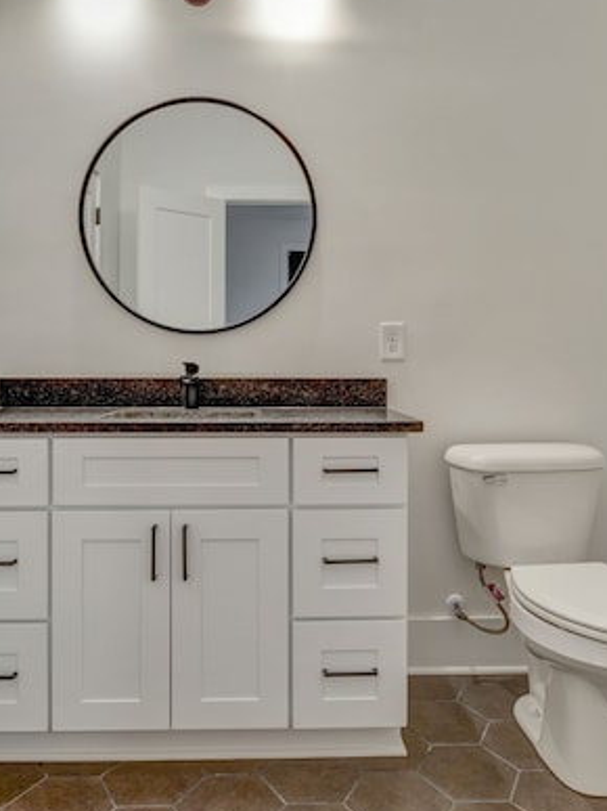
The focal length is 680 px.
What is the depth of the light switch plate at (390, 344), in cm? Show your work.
Edge pixels: (392, 321), (392, 361)
Real size ≈ 13.1 cm
Apparent size = 361 - 321 = 40 px
Distance from the camera = focal length * real size / apparent size = 680 * 13.1 / 40 = 222.7 cm
